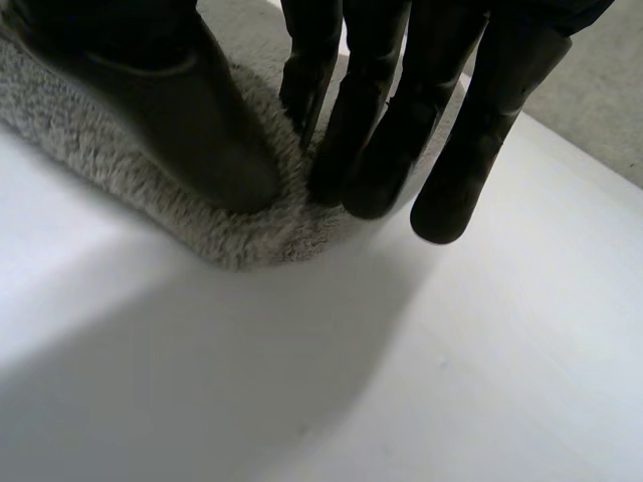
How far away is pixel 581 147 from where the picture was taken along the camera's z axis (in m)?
0.559

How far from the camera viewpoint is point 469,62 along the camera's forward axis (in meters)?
0.591

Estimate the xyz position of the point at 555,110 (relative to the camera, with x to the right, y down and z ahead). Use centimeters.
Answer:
(33.9, -18.1, 56.1)

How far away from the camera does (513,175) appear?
433 mm

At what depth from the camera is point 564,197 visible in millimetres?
436

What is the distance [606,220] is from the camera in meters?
0.436

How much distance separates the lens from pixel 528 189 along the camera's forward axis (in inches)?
16.71

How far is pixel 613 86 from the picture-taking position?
51.6 cm

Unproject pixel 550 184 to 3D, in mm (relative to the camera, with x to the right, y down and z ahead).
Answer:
(263, -61, 446)

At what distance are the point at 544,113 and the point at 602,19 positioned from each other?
125mm

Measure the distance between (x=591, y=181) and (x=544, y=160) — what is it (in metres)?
0.068

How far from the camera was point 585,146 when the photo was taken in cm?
55.6

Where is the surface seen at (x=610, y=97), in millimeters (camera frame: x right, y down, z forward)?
(390, -187, 522)

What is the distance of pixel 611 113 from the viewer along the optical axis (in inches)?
20.78
